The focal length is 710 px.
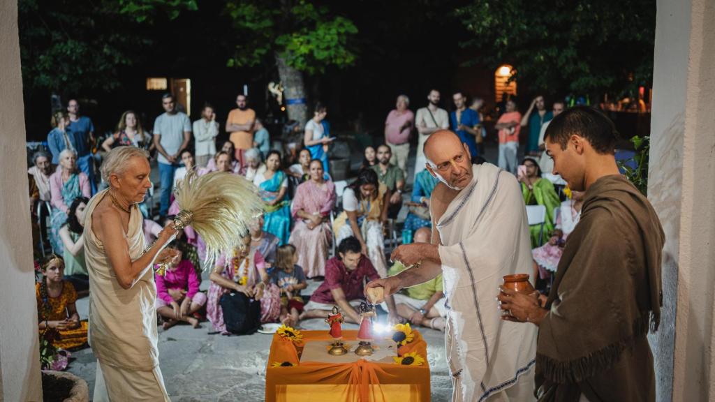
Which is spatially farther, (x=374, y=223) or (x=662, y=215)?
(x=374, y=223)

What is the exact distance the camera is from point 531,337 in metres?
3.98

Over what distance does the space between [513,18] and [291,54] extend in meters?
4.99

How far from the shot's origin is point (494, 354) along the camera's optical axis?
3.94m

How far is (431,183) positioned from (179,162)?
4298 mm

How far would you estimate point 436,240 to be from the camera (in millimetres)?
4352

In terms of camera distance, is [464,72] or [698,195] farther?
[464,72]

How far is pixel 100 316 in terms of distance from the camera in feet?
13.6

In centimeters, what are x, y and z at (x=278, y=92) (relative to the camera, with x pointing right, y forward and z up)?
(-302, 2705, 414)

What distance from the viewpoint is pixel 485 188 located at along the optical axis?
4.00 metres

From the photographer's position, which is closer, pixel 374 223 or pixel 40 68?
pixel 374 223

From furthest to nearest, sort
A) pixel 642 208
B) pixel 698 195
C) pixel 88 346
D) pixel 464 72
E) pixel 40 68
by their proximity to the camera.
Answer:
pixel 464 72, pixel 40 68, pixel 88 346, pixel 698 195, pixel 642 208

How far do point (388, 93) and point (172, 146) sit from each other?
20.6 m

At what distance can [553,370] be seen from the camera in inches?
113

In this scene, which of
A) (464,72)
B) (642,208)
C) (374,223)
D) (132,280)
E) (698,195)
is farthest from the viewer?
(464,72)

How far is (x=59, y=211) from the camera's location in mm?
9336

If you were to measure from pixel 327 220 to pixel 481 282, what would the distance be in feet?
17.9

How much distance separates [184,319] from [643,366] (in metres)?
5.43

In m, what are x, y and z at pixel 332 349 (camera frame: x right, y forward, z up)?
(-0.15, 4.43, -0.93)

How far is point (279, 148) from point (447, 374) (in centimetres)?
1263

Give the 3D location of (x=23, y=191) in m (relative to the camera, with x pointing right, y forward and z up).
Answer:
(-1.74, 3.70, 0.05)

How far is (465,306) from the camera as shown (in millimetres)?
3947

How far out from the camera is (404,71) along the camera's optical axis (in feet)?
100
